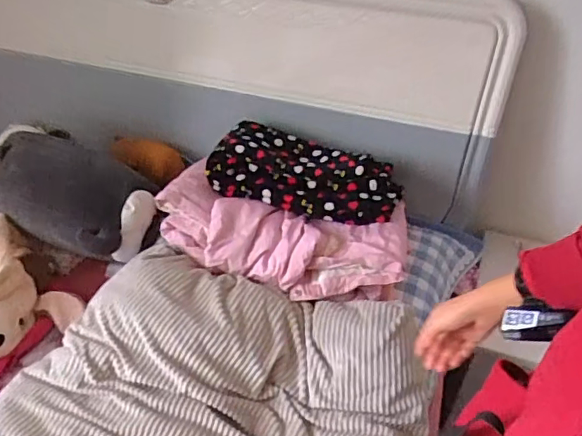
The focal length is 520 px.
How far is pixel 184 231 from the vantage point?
110.1cm

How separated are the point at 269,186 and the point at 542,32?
0.628m

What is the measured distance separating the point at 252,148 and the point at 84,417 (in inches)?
22.97

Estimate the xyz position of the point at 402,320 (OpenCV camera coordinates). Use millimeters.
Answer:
(190, 175, 890)

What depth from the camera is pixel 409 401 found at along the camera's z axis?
0.892 meters

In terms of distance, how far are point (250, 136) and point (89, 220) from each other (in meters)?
0.387

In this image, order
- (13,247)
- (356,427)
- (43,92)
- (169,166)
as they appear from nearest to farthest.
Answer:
(356,427) → (13,247) → (169,166) → (43,92)

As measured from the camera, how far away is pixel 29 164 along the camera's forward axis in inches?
42.10

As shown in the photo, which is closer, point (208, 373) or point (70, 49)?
point (208, 373)

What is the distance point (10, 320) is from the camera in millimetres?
1019

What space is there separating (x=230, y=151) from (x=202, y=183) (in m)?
0.096

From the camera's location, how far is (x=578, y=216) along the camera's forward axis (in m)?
1.319

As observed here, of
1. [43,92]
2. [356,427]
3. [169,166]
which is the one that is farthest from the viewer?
[43,92]

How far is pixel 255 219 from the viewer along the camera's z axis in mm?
1033

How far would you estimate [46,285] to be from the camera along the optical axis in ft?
3.692

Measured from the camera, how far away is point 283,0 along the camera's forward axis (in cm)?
106.8

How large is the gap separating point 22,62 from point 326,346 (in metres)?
1.052

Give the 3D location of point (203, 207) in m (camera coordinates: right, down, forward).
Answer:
(-0.179, -0.022, 1.068)

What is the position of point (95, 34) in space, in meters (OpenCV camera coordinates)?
(-0.447, -0.419, 1.210)

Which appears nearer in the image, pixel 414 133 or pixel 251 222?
pixel 251 222

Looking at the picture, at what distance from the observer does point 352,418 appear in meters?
0.887

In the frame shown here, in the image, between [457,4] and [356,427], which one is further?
[457,4]

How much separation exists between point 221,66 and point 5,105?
0.666 metres
